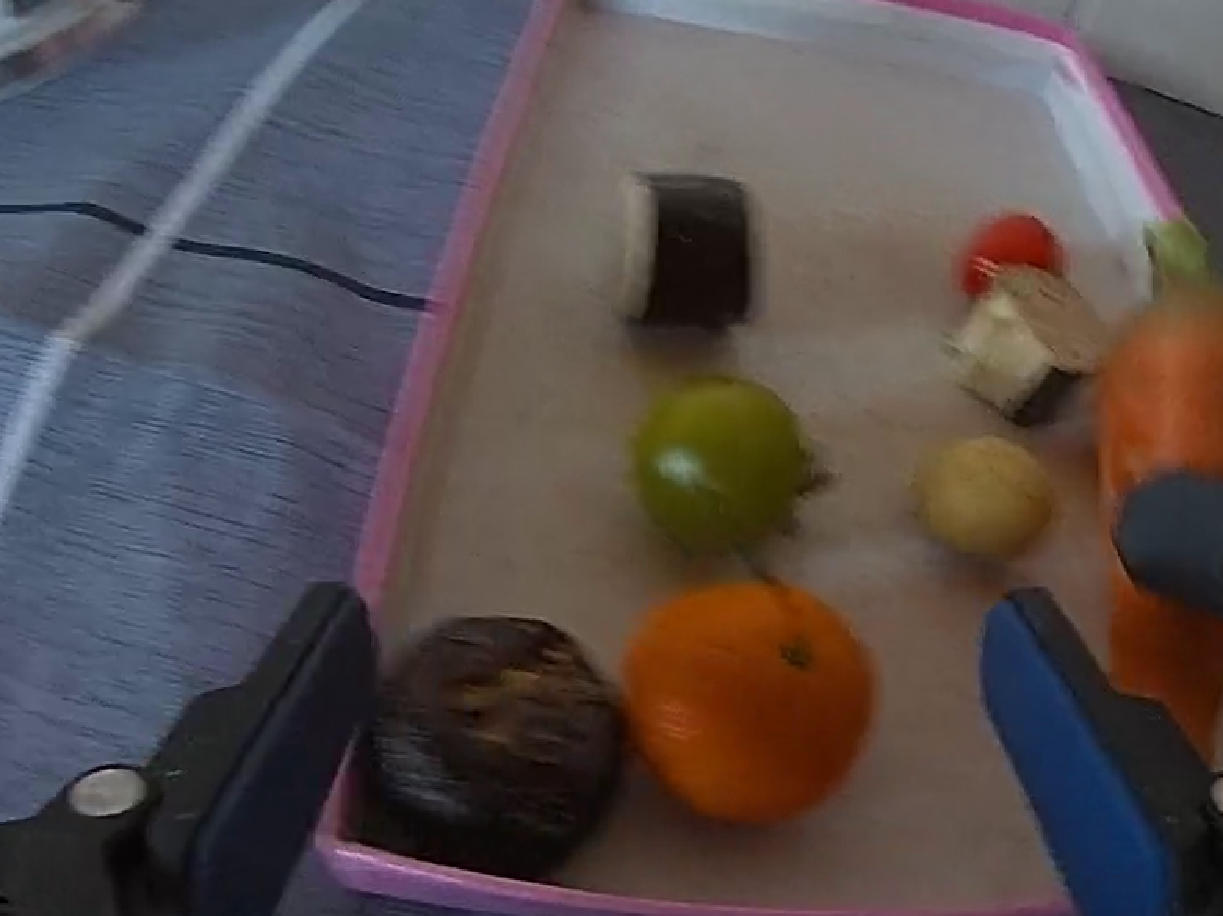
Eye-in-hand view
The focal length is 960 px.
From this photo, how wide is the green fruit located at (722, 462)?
Approximately 3.2 centimeters

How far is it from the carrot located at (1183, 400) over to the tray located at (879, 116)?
Approximately 19.6 centimeters

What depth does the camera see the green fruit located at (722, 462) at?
Approximately 16.8 centimeters

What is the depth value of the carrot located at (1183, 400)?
Approximately 13.2 centimeters

